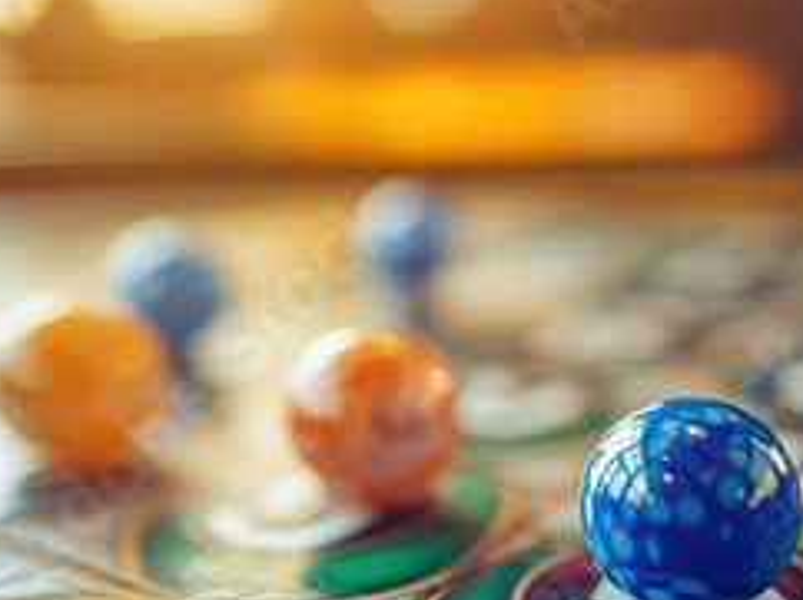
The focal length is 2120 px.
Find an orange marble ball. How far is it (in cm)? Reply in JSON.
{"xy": [376, 416], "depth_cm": 17.6}
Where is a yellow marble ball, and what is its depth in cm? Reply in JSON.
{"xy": [81, 382], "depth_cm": 18.6}
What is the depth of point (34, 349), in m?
0.186
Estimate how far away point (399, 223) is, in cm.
25.9
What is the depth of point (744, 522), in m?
0.153
